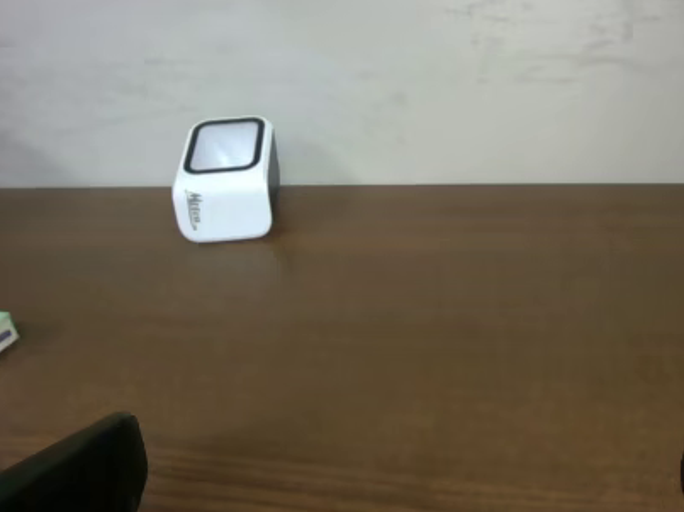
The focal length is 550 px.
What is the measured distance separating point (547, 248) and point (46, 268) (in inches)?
18.23

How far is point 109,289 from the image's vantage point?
0.501 metres

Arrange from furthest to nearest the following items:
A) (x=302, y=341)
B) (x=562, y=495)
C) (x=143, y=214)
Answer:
(x=143, y=214), (x=302, y=341), (x=562, y=495)

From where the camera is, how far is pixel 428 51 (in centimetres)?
54.9

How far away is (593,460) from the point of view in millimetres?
281

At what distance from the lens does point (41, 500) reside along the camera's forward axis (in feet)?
0.252

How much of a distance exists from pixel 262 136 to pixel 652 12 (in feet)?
1.306

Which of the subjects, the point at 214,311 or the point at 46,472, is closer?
the point at 46,472

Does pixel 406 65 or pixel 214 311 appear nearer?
pixel 214 311

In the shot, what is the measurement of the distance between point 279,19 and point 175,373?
14.61 inches

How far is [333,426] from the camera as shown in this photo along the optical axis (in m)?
0.330

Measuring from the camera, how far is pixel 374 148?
0.617 meters

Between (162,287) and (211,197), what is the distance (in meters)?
0.095

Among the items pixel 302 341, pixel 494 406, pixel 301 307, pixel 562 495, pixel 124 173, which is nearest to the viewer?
pixel 562 495

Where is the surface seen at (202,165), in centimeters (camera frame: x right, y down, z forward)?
(-13.3, -8.9, 55.5)

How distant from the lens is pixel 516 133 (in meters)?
0.570

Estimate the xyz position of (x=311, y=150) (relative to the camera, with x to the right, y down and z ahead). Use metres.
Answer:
(-0.033, -0.122, 0.636)

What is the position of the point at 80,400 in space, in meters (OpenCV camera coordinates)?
(-0.167, 0.094, 0.380)

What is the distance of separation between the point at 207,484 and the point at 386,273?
222 mm

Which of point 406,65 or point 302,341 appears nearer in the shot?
point 302,341

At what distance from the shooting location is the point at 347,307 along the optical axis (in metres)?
0.433

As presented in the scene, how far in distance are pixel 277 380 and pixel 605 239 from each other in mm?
314

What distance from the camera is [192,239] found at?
0.552 metres
